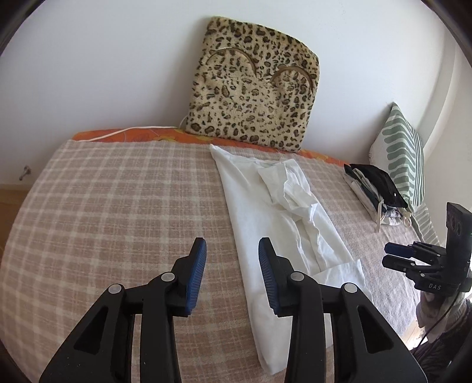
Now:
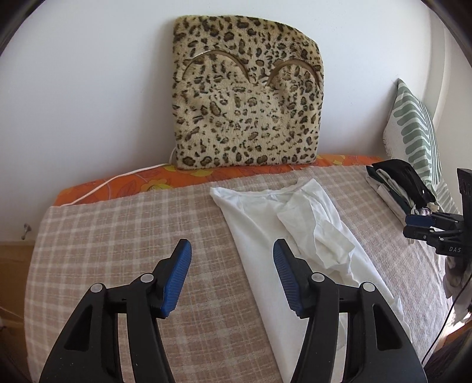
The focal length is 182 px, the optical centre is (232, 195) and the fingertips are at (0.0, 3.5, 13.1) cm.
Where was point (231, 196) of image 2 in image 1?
[225, 154]
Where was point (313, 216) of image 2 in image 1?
[286, 177]
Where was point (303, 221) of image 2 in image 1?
[278, 178]
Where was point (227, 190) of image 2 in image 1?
[222, 150]
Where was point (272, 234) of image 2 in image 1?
[252, 183]
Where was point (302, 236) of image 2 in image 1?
[274, 187]
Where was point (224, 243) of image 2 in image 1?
[213, 181]
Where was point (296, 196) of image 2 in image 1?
[276, 165]
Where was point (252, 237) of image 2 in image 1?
[237, 179]
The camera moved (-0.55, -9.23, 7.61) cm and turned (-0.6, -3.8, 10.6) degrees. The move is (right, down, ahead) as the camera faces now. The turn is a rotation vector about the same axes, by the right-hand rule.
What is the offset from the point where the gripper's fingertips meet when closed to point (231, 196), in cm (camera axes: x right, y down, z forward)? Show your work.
Match in image 1: (225, 154)
Lens distortion: small
Without the rotation = (225, 154) rotated by (0.6, 3.8, -10.6) degrees = (229, 153)
Parallax in y = 153 - 196 = -43 px
Pixels from centre = 153 - 195 = -42 px
Depth = (focal length × move down - pixels from centre × move ahead) / parallax = (182 × (-9.23) - (-42) × 7.61) / (-43) = (-1679.86 - (-319.62)) / (-43) = -1360.24 / (-43) = 31.6 cm
Right of the camera = (x - centre x) × depth / focal length = (231 - 232) × 31.6 / 182 = -0.2 cm
Down from the camera = (y - centre y) × depth / focal length = (196 - 195) × 31.6 / 182 = 0.2 cm
Offset = (right, down, depth) - fingertips = (-0.2, 0.2, 31.6) - (0.0, 3.5, 13.1) = (-0.2, -3.3, 18.5) cm
Between the fingers? no
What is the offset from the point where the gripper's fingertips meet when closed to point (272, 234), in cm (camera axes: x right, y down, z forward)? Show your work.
Match in image 1: (252, 183)
Lens distortion: small
Without the rotation = (252, 183) rotated by (0.6, 3.8, -10.6) degrees = (262, 176)
Parallax in y = 176 - 234 = -58 px
Pixels from centre = 176 - 195 = -19 px
Depth = (focal length × move down - pixels from centre × move ahead) / parallax = (182 × (-9.23) - (-19) × 7.61) / (-58) = (-1679.86 - (-144.59)) / (-58) = -1535.27 / (-58) = 26.5 cm
Right of the camera ≈ 6.0 cm
Down from the camera ≈ 5.9 cm
Offset = (right, down, depth) - fingertips = (6.0, 5.9, 26.5) - (0.0, 3.5, 13.1) = (6.0, 2.4, 13.4) cm
Between the fingers? no
